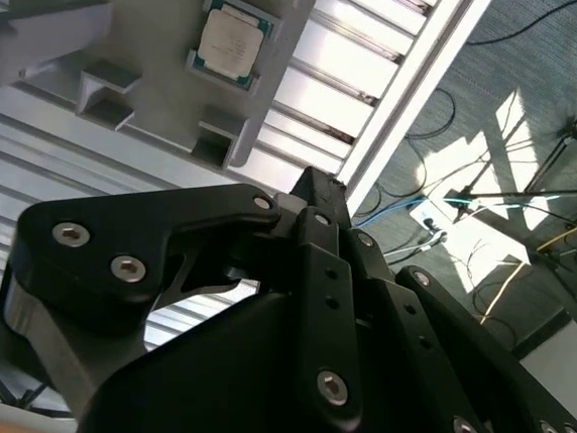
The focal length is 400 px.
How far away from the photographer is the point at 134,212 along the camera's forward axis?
0.088 metres

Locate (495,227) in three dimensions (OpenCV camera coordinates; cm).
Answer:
(70.5, 3.8, 134.8)

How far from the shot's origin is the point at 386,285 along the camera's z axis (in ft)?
0.339

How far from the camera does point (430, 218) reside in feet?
4.402

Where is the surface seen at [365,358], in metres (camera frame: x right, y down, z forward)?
(0.017, 0.031, 0.086)

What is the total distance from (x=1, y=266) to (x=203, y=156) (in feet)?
0.984

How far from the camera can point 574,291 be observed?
1.218m

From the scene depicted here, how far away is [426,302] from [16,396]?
89.81 inches

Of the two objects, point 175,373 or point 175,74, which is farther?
point 175,74

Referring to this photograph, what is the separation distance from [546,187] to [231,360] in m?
1.465

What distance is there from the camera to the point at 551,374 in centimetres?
150.2

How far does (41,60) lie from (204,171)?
0.169 metres

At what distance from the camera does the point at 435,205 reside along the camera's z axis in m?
1.318

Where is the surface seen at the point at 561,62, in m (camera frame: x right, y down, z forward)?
(0.755, -0.427, 1.081)

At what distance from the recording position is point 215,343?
7.2 centimetres

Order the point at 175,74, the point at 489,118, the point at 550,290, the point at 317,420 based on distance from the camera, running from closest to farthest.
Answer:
1. the point at 317,420
2. the point at 175,74
3. the point at 489,118
4. the point at 550,290

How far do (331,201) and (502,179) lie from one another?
4.309 ft

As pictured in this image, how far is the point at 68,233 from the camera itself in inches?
2.99

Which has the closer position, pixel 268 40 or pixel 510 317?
pixel 268 40

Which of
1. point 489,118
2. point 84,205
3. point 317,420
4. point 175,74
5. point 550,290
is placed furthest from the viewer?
point 550,290

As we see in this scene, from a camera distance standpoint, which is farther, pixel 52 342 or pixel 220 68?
pixel 220 68

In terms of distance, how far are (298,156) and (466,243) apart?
3.948 ft

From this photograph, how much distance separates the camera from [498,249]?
1.402 metres
